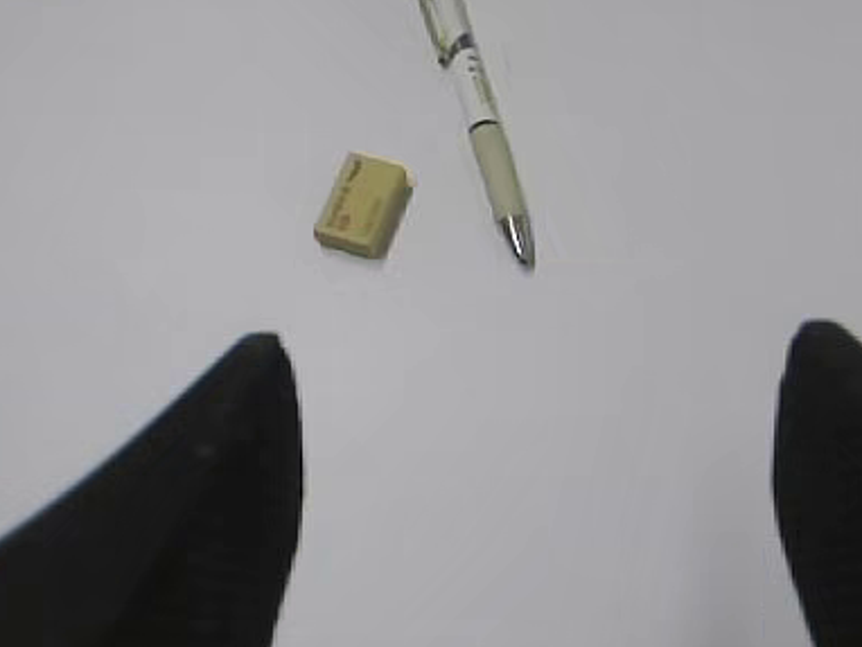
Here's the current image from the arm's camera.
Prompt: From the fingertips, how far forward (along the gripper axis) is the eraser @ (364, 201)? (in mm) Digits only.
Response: 236

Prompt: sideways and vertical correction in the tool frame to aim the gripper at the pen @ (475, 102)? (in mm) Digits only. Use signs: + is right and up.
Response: -19, -64

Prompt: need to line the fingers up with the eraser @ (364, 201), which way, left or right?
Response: left

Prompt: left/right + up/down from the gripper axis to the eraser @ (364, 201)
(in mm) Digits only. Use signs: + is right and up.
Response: -55, -86

